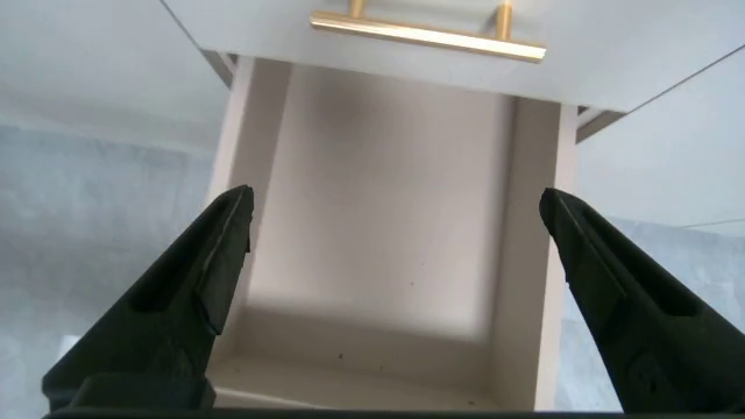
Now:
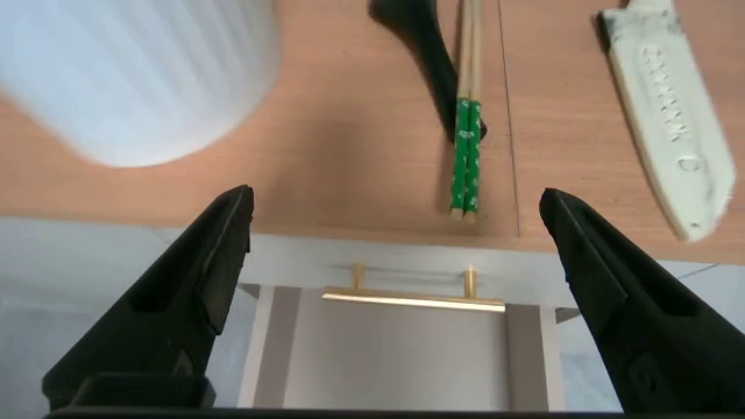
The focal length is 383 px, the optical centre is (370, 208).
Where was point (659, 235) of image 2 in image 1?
out of view
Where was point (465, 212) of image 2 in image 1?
out of view
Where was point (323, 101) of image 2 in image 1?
out of view
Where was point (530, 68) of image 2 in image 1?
out of view
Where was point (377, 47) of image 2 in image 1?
out of view
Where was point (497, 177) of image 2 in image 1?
out of view
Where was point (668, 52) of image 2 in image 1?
out of view
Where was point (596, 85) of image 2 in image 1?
out of view
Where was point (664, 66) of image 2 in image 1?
out of view
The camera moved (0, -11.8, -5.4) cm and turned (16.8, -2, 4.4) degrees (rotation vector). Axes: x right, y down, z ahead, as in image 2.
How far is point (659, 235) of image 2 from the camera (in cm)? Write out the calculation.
In image 1: out of view, so can't triangulate
Depth ≈ 20.3 cm
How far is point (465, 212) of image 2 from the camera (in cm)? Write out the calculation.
In image 1: out of view, so can't triangulate
Depth ≈ 20.4 cm
